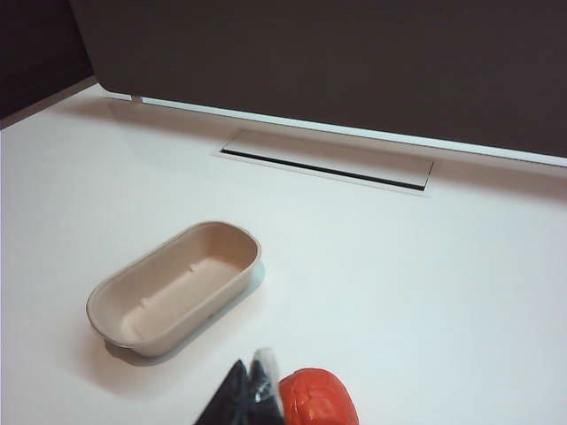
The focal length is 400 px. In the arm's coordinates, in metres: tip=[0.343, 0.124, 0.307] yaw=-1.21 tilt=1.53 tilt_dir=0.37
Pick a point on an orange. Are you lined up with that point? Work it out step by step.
Orange: at (319, 399)
Where the gripper would land, going straight down: below the picture
Offset right in the picture ≈ 0.016 m
Offset up in the picture ≈ 0.110 m
Picture right, in the arm's axes = (cos(yaw), sin(yaw)) = (cos(-1.21), sin(-1.21)) = (0.353, -0.936)
Picture up, in the arm's axes = (-sin(yaw), cos(yaw)) = (0.936, 0.353)
Move = offset right * picture right + offset up * picture up = 0.016 * (0.353, -0.936) + 0.110 * (0.936, 0.353) = (0.109, 0.024) m
Goal = tip + move = (0.343, 0.124) + (0.109, 0.024) = (0.452, 0.148) m
Length of the move = sqrt(0.109^2 + 0.024^2) = 0.112 m
Lined up (within 0.02 m)? 0.112 >= 0.02, so no
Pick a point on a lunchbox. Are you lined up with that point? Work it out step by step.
Lunchbox: at (173, 287)
Where the gripper would land, going straight down: below the picture
Offset right in the picture ≈ -0.154 m
Offset up in the picture ≈ 0.291 m
Picture right, in the arm's axes = (cos(yaw), sin(yaw)) = (cos(-1.21), sin(-1.21)) = (0.353, -0.936)
Picture up, in the arm's axes = (-sin(yaw), cos(yaw)) = (0.936, 0.353)
Move = offset right * picture right + offset up * picture up = -0.154 * (0.353, -0.936) + 0.291 * (0.936, 0.353) = (0.218, 0.247) m
Goal = tip + move = (0.343, 0.124) + (0.218, 0.247) = (0.561, 0.371) m
Length of the move = sqrt(0.218^2 + 0.247^2) = 0.329 m
Lined up (within 0.02 m)? 0.329 >= 0.02, so no
